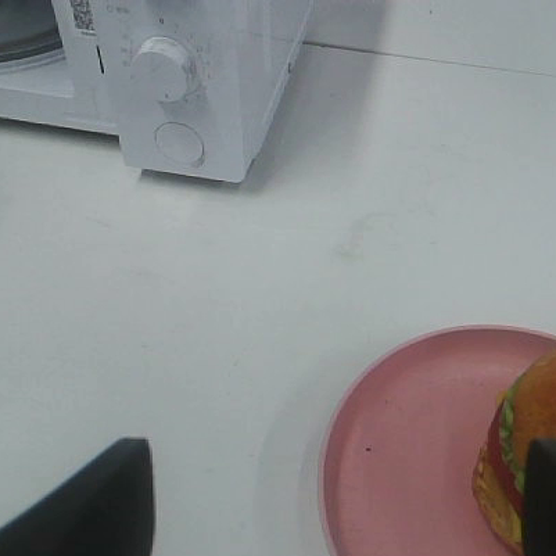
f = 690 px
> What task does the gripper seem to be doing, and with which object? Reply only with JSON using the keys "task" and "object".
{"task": "picking up or placing food", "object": "burger"}
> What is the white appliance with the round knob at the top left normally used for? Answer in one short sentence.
It is normally used for heating or cooking food.
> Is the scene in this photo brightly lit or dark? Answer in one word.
Bright
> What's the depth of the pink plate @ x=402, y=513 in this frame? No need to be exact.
I'd estimate 37 cm.
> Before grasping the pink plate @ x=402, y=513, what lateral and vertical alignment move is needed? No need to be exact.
Roughly 4 cm right and 16 cm down.
